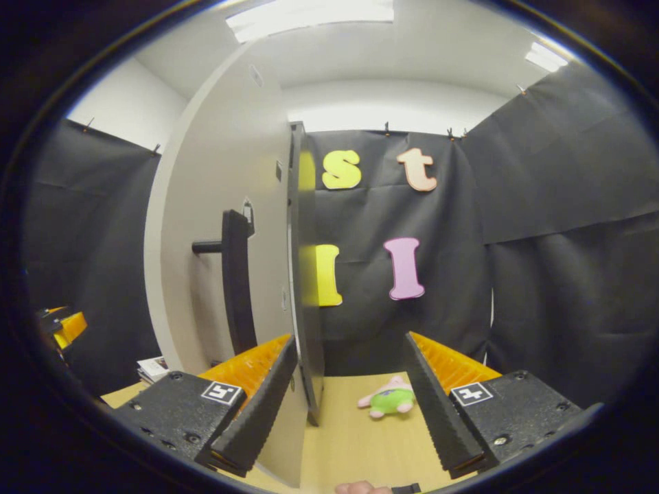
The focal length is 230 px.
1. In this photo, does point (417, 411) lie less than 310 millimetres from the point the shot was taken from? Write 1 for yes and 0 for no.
0
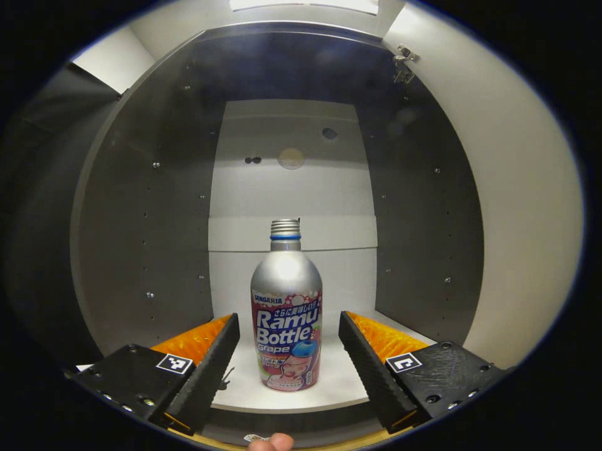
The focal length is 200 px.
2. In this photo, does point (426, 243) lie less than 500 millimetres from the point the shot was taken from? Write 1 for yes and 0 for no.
1
